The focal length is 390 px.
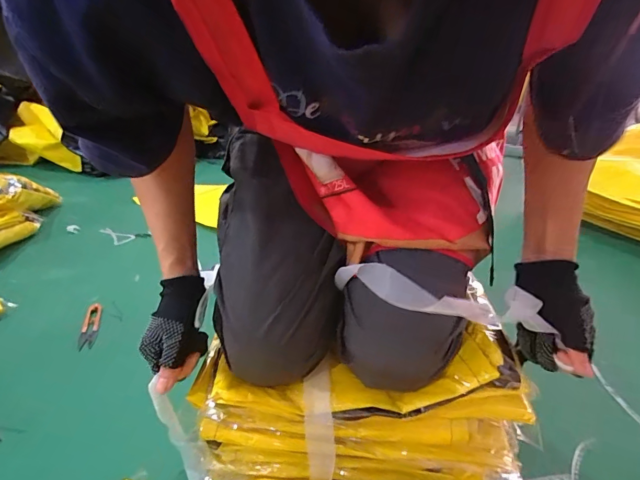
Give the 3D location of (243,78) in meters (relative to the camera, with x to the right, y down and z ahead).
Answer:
(-0.048, -0.102, 0.246)

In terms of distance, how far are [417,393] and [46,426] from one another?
51.0 centimetres

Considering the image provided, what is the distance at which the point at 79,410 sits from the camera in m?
0.58

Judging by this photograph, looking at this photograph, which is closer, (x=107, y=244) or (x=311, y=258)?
(x=311, y=258)

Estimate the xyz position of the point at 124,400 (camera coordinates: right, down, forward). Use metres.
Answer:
(-0.305, 0.251, 0.609)

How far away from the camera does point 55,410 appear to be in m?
0.57

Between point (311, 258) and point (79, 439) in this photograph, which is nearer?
point (311, 258)

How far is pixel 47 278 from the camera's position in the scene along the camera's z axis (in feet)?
2.73

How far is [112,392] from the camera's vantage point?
61.4 cm

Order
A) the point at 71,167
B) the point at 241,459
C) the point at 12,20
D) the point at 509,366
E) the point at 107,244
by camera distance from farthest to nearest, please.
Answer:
the point at 71,167 → the point at 107,244 → the point at 241,459 → the point at 509,366 → the point at 12,20

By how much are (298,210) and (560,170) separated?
0.945 feet

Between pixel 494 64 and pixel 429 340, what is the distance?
0.872 ft

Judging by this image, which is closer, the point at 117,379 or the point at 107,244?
the point at 117,379

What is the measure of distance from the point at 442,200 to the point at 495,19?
0.23 m

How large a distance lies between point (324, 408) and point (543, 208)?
322mm

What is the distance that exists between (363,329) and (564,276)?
227 mm

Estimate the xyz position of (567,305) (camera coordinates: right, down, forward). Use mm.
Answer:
(262, 69, 413)

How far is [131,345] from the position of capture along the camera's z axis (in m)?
0.69

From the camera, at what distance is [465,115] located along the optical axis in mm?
254

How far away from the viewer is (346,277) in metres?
0.44

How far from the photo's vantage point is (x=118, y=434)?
56.6cm

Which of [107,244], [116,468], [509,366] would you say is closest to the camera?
[509,366]

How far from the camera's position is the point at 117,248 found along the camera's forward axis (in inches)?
38.55
